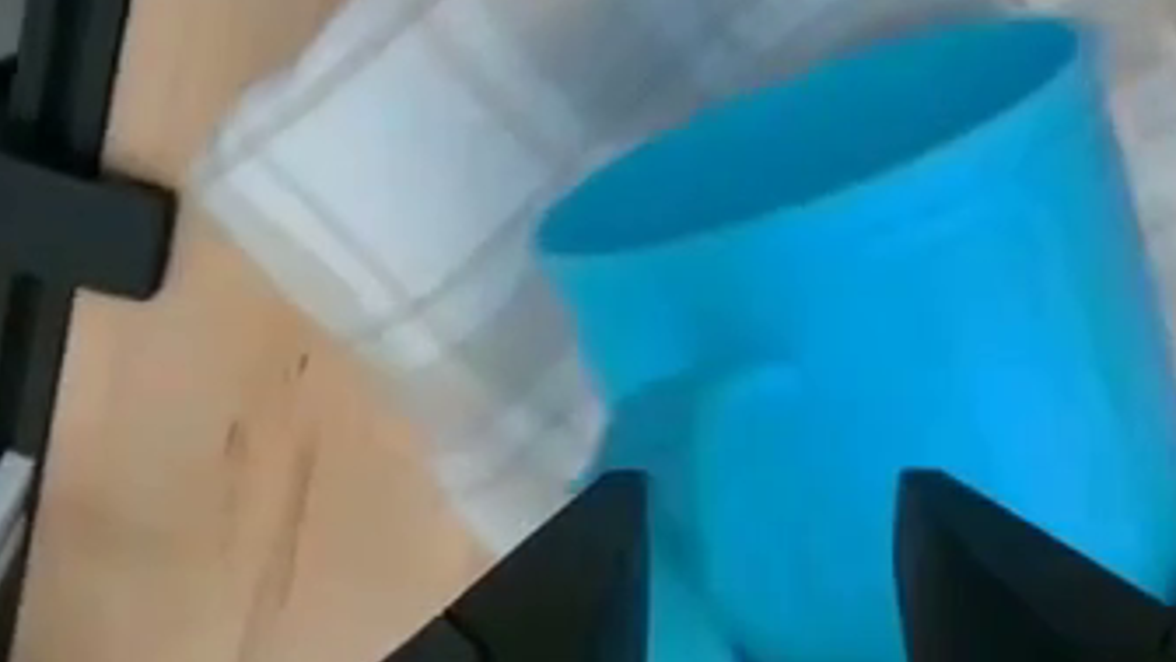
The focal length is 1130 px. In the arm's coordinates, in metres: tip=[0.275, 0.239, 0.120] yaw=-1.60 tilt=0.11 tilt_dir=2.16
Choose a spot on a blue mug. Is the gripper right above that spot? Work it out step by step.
Blue mug: at (848, 264)
Going straight down, the gripper lands at: (789, 387)
Gap right in the picture ≈ 0.007 m
Gap up in the picture ≈ 0.015 m
Picture right, in the arm's axes = (cos(yaw), sin(yaw)) = (cos(-1.60), sin(-1.60)) = (-0.029, -1.000)
Picture up, in the arm's axes = (-sin(yaw), cos(yaw)) = (1.000, -0.029)
Move = gap right × picture right + gap up × picture up = 0.007 × (-0.029, -1.000) + 0.015 × (1.000, -0.029) = (0.015, -0.007) m
Goal = tip + move = (0.275, 0.239) + (0.015, -0.007) = (0.290, 0.232) m
Length of the move = √(0.015² + (-0.007)²) = 0.017 m
Lined up (within 0.02 m)? 0.017 < 0.02, so yes
